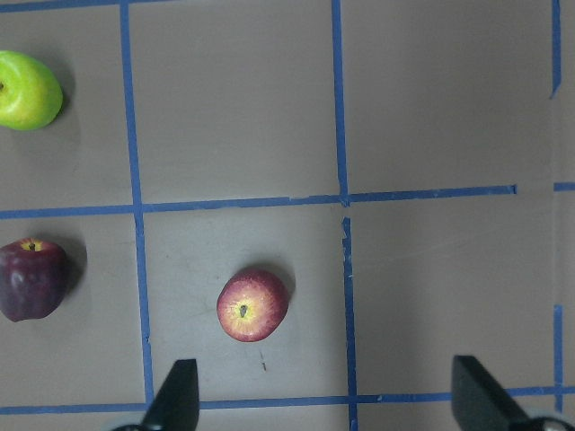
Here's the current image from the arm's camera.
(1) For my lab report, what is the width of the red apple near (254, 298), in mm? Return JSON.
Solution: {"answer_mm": 77}
